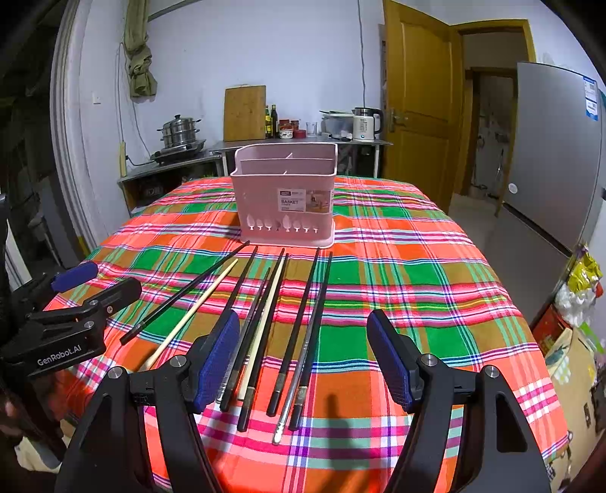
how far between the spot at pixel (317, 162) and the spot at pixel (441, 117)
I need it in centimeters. 184.6 centimeters
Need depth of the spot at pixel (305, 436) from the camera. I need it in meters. 0.132 meters
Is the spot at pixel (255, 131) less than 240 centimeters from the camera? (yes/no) yes
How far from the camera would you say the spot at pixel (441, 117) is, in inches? 55.3 inches
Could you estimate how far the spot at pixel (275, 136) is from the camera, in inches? 62.9 inches
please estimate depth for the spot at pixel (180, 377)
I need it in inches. 2.6 inches
